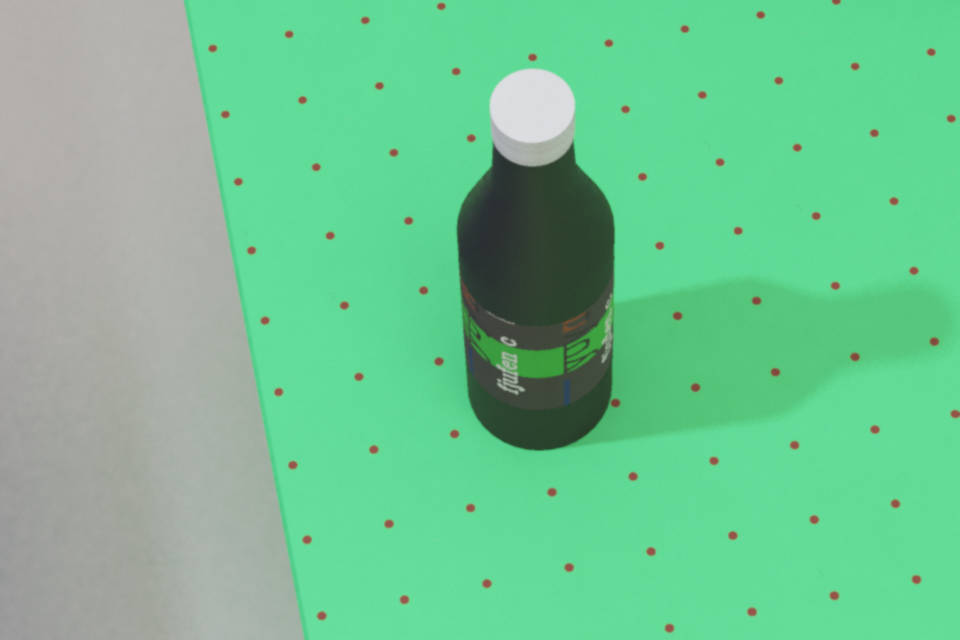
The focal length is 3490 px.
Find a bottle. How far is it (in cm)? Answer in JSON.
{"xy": [536, 274], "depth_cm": 129.5}
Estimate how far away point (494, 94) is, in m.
1.236
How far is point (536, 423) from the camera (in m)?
1.403
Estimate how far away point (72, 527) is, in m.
2.096
